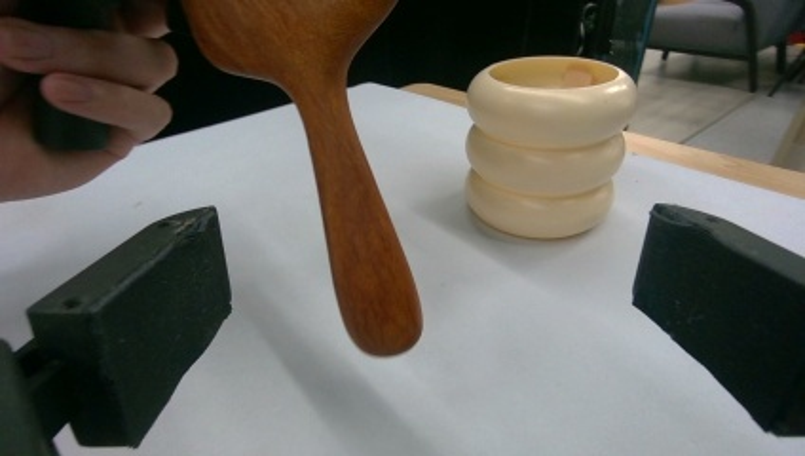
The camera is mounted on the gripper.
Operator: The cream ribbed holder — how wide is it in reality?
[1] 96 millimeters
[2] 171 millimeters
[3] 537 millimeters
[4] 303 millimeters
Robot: 1
